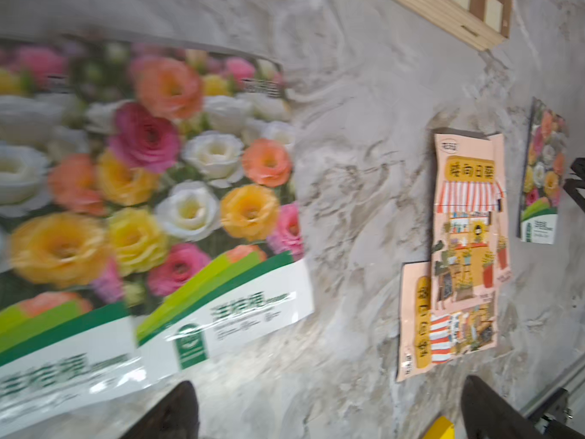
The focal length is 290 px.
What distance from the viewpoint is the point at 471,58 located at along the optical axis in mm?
289

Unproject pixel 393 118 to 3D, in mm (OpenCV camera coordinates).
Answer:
(91, -84, 250)

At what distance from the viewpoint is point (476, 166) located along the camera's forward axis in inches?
11.71

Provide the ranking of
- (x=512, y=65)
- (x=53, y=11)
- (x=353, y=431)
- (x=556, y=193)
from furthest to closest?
(x=556, y=193) → (x=512, y=65) → (x=353, y=431) → (x=53, y=11)

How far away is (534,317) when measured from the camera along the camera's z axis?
0.373m

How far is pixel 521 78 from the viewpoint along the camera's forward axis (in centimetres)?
32.9

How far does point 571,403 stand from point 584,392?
5.8 centimetres

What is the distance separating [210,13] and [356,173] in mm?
139

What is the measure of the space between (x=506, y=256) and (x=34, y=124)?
440 millimetres

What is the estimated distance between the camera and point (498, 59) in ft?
1.012

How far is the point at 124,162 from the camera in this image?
170mm

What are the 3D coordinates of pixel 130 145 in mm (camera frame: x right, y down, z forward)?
(-85, -37, 171)

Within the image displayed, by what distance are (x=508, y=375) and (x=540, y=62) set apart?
0.396m

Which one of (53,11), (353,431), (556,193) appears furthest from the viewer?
(556,193)

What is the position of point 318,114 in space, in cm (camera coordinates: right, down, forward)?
(2.1, -7.4, 22.0)

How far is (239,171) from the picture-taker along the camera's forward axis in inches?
7.70

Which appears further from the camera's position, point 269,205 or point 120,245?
point 269,205

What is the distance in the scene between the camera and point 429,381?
0.286 m

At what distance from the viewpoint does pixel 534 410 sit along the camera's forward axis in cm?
39.3

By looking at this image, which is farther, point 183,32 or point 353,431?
point 353,431

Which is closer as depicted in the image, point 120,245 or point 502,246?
point 120,245

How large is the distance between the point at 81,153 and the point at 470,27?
0.318 m
